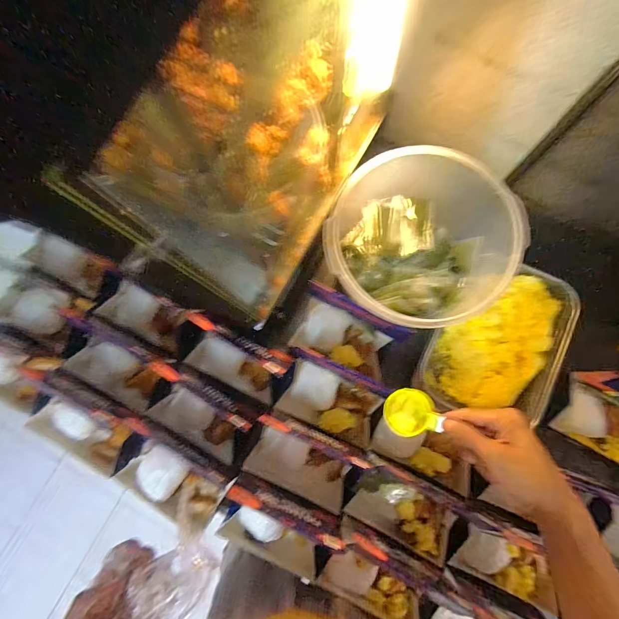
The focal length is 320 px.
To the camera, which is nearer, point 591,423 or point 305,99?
point 305,99

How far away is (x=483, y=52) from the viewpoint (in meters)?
0.470

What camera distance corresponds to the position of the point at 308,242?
53.0cm

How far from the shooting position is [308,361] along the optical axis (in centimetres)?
58.1

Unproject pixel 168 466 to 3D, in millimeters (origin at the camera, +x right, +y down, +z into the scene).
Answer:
(-236, 265, 545)

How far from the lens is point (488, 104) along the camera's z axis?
52.9 centimetres

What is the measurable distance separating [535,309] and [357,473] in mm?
428

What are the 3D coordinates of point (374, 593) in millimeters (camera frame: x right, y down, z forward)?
(103, 454, 518)

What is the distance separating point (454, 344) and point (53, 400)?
2.373 feet

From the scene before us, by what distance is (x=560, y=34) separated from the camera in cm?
41.4

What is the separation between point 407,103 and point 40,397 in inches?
33.11

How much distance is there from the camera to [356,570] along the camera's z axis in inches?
20.83

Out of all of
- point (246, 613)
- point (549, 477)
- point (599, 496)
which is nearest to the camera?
point (549, 477)

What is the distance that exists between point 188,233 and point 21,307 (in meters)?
0.402

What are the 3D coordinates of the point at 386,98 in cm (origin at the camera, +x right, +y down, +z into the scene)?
(13.0, -35.4, 54.4)

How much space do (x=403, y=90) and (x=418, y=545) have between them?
786 millimetres

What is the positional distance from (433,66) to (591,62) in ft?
0.684

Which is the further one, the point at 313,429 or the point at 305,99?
the point at 313,429

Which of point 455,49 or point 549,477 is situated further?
point 455,49

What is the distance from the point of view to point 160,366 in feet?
1.553

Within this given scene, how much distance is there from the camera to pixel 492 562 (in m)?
0.510

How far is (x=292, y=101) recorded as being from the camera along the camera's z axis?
1.101 ft

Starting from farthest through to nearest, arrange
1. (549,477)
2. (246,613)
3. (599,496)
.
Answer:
(599,496)
(246,613)
(549,477)
